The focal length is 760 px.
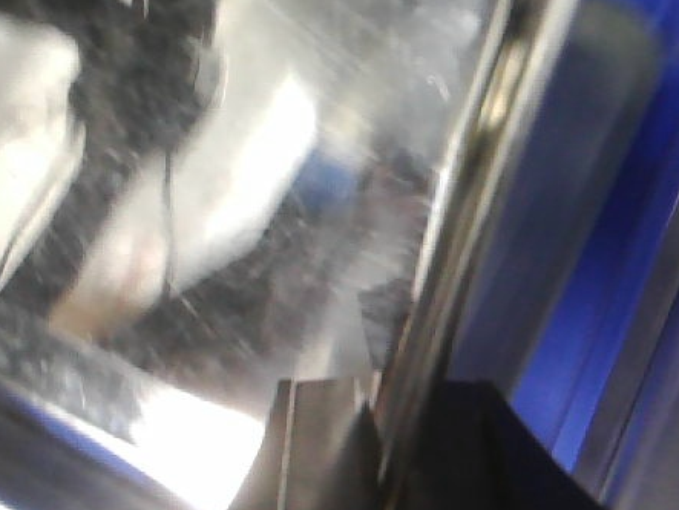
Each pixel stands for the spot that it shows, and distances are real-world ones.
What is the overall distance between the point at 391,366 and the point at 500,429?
0.065 feet

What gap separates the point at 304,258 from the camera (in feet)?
0.577

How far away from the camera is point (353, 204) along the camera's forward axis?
0.564 ft

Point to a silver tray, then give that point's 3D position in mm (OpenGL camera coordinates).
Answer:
[265, 69], at (-17, 44, -178)

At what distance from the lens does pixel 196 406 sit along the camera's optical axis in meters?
0.178

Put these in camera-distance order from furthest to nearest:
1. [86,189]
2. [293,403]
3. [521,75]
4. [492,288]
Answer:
[492,288] → [86,189] → [521,75] → [293,403]

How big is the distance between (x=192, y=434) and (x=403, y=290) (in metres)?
0.059

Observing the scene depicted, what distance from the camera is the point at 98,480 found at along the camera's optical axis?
7.39 inches

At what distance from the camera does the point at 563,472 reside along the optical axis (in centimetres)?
8.7

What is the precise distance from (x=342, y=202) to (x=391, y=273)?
20 millimetres

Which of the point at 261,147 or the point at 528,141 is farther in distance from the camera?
the point at 528,141

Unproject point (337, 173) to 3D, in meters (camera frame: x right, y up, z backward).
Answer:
(0.000, 0.019, -0.172)

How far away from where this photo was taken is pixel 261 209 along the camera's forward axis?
0.178 metres

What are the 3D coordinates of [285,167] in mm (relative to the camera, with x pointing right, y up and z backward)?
(-12, 20, -176)

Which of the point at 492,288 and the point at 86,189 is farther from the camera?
the point at 492,288

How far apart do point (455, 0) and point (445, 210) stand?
1.85 inches

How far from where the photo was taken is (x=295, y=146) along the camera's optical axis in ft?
0.575

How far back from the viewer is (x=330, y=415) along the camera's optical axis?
102 mm
